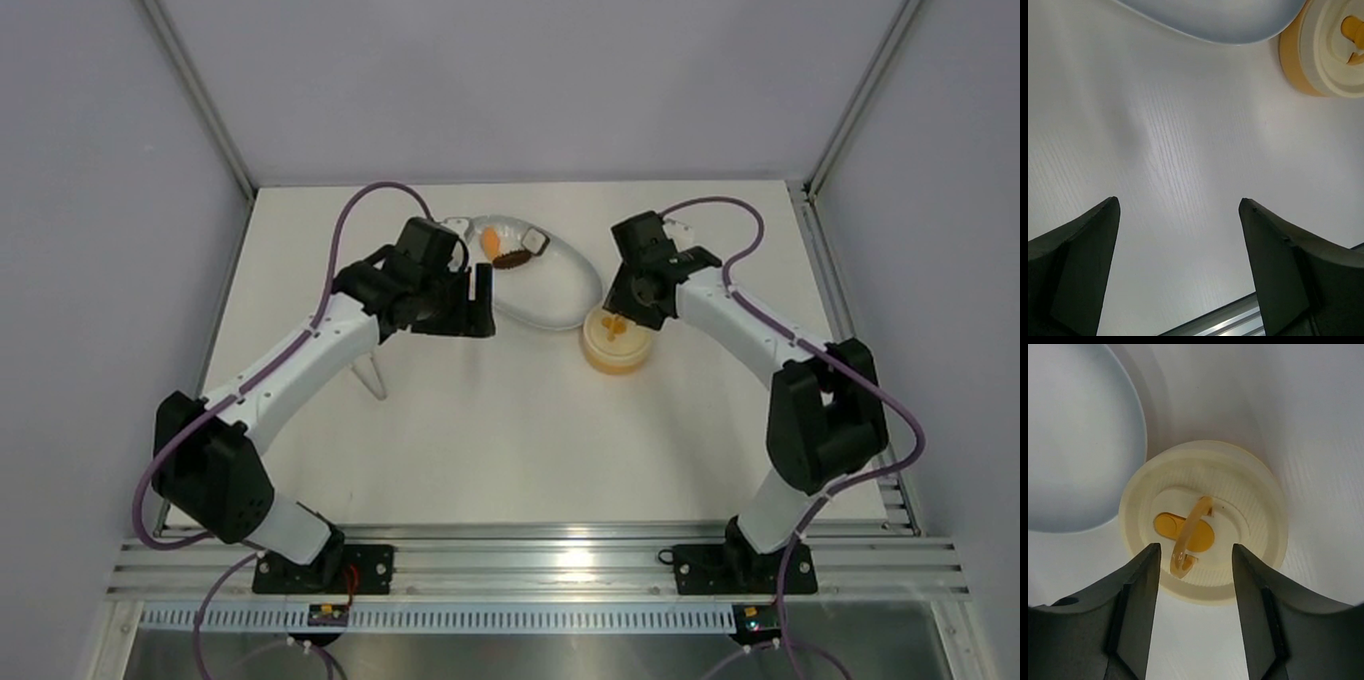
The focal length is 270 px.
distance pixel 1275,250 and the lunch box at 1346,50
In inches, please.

10.1 inches

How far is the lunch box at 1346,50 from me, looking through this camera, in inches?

10.7 inches

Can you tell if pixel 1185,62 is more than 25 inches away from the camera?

no

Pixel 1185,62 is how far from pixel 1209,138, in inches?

3.4 inches

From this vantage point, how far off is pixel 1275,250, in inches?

3.8 inches

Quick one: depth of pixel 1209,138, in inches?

12.5 inches

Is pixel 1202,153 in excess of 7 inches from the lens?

yes

